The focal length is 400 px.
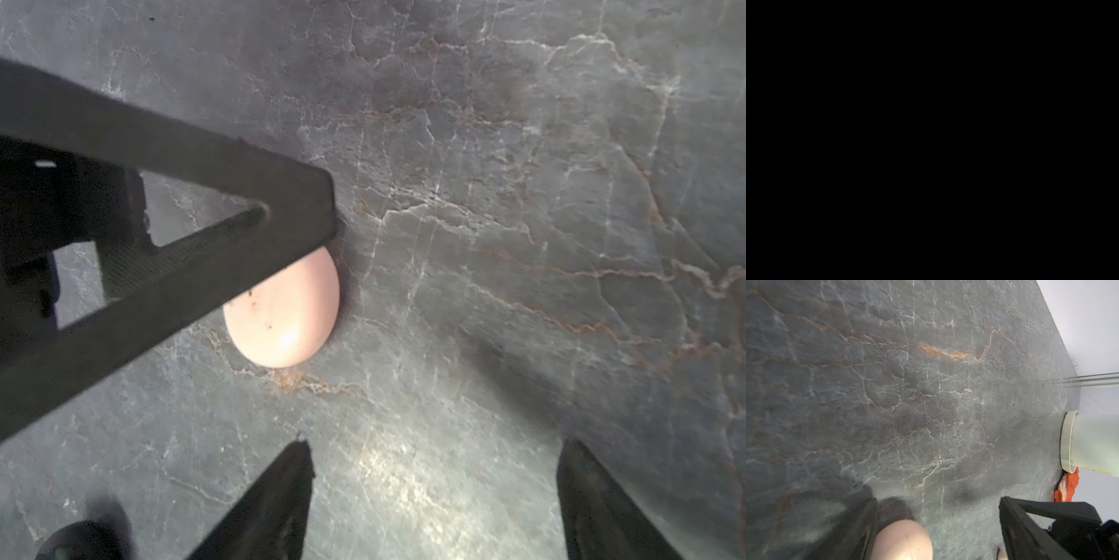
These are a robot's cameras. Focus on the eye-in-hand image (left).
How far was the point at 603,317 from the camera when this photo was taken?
10.7 cm

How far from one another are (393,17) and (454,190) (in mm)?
72

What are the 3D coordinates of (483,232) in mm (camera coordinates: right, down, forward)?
(37, -15, 128)

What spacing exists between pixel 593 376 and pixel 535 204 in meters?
0.05

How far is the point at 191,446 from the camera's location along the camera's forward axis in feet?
0.67

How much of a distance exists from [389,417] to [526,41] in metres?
0.13

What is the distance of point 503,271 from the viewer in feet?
0.41

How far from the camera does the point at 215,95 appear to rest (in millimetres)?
206

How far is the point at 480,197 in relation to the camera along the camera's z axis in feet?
0.42

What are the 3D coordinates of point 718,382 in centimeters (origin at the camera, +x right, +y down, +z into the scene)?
(8.9, 2.5, 9.2)

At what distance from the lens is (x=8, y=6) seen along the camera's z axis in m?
0.35

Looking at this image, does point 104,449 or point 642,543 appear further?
point 104,449

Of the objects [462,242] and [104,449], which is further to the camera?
[104,449]

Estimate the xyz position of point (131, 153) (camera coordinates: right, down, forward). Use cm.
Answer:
(-4.2, -2.2, 7.6)

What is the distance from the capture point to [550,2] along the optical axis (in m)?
0.12

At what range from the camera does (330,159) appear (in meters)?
0.16

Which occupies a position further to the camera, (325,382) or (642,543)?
(325,382)

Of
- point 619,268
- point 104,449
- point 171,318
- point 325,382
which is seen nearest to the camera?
point 171,318

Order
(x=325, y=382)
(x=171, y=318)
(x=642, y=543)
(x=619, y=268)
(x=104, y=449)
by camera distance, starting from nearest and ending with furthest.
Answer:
(x=642, y=543) → (x=171, y=318) → (x=619, y=268) → (x=325, y=382) → (x=104, y=449)

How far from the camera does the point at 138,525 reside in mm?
223

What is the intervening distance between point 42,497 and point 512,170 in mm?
313

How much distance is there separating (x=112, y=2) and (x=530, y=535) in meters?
0.35

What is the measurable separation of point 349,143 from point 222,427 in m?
0.13
